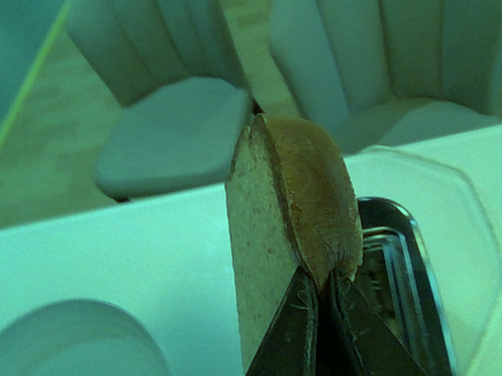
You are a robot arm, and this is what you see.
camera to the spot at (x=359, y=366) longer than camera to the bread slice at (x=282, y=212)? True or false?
False.

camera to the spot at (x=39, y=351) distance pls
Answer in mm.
The camera is 364 mm from the spot at (x=39, y=351).

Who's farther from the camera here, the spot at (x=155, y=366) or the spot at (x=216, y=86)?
My answer is the spot at (x=216, y=86).

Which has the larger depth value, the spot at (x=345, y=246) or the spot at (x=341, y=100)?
The spot at (x=341, y=100) is farther.

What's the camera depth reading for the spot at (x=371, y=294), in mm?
About 440 mm from the camera.

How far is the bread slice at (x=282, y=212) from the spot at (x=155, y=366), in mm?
About 286 mm apart.

